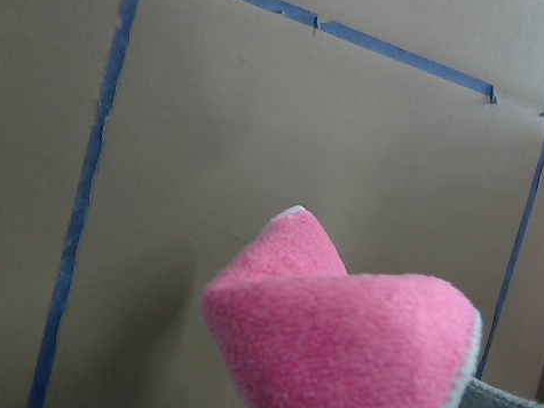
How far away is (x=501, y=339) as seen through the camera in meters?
0.522

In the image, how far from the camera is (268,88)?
0.378 meters

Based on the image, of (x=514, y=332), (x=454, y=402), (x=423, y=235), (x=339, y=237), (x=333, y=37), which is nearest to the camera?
(x=454, y=402)

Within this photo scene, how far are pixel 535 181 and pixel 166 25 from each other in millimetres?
368

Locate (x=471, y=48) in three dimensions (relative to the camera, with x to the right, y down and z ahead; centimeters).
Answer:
(16.8, -13.1, 44.0)

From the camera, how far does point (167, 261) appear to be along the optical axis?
1.226 feet

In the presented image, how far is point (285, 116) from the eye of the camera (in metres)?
0.387

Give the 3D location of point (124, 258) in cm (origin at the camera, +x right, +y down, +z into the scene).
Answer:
(-9.8, 3.6, 36.2)

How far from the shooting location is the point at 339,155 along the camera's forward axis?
41.1cm

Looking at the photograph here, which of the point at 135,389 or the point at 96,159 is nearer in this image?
the point at 96,159

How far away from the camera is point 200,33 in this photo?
353 millimetres

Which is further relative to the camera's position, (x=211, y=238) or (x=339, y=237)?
(x=339, y=237)

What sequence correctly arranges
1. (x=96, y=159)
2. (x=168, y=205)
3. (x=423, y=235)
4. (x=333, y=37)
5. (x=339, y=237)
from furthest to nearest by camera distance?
(x=423, y=235), (x=339, y=237), (x=333, y=37), (x=168, y=205), (x=96, y=159)

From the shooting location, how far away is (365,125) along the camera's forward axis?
0.415 m

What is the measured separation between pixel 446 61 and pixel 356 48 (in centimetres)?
8.7

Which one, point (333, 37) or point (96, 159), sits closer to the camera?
point (96, 159)

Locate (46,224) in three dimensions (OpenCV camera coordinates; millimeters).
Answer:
(-140, 12, 339)

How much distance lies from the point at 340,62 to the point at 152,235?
0.186 meters

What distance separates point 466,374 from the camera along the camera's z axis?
177 mm

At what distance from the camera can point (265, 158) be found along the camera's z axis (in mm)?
387

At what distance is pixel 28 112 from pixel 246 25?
0.149 metres

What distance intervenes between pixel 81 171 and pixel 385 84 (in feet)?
0.764

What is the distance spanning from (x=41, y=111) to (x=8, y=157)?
0.109 ft
